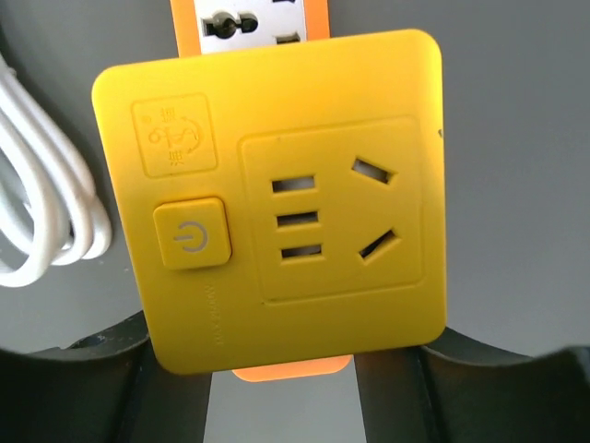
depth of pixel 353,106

0.064 m

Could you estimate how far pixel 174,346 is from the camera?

0.074 m

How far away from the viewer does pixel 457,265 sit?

0.159 m

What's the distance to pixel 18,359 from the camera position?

0.040 m

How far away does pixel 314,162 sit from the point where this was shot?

0.066 m

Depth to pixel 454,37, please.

0.137 m

